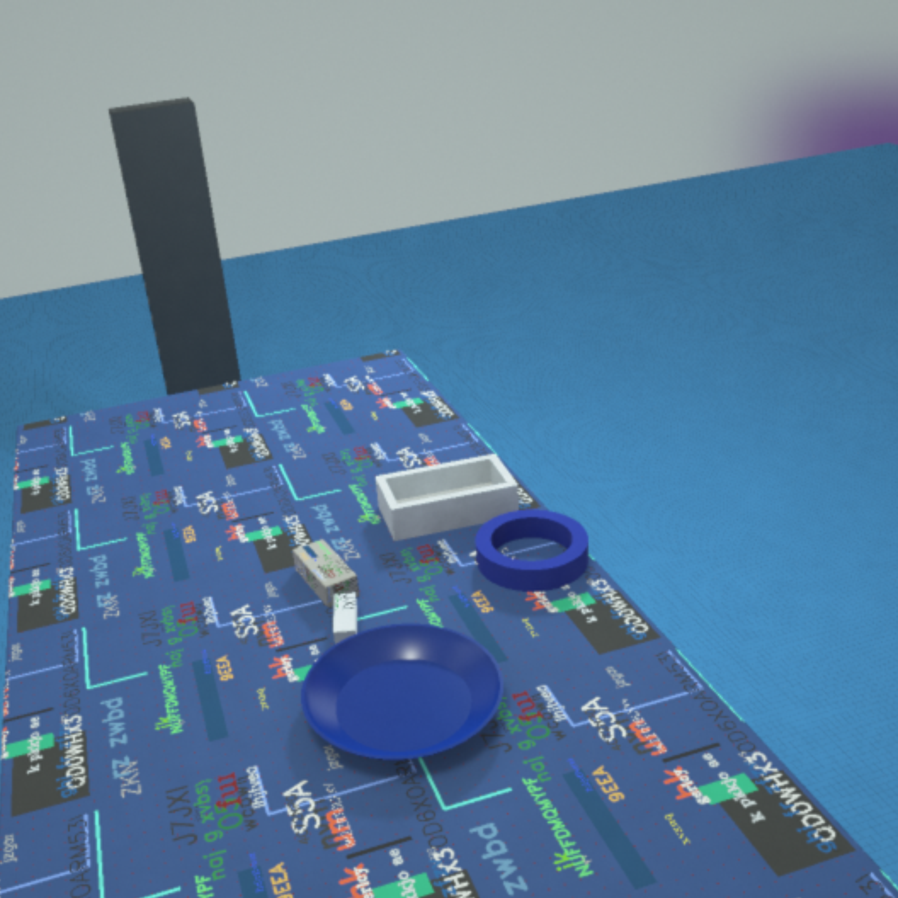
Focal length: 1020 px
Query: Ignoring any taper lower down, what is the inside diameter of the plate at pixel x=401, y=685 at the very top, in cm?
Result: About 15.3 cm
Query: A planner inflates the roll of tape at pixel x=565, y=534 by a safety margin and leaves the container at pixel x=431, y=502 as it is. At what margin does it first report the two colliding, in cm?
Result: About 2.7 cm
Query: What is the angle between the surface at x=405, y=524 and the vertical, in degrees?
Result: About 0 degrees
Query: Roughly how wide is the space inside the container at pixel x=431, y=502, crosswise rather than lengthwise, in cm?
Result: About 5.5 cm
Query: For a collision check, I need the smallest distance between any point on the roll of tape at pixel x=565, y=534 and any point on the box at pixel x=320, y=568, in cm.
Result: About 11.6 cm
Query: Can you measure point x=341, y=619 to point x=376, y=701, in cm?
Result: About 9.5 cm
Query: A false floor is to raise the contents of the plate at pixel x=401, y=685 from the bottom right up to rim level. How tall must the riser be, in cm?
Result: About 1.7 cm
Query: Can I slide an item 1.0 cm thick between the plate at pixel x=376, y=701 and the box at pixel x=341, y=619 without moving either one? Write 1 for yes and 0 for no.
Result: 0
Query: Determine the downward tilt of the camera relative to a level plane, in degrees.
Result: About 27 degrees
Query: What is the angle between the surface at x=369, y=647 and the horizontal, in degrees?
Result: About 37 degrees
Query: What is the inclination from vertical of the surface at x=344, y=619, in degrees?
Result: About 90 degrees
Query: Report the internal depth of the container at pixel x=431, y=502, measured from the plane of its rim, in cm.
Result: About 2.8 cm
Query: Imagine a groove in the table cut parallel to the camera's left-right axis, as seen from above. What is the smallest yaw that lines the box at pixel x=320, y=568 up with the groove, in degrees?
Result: About 59 degrees
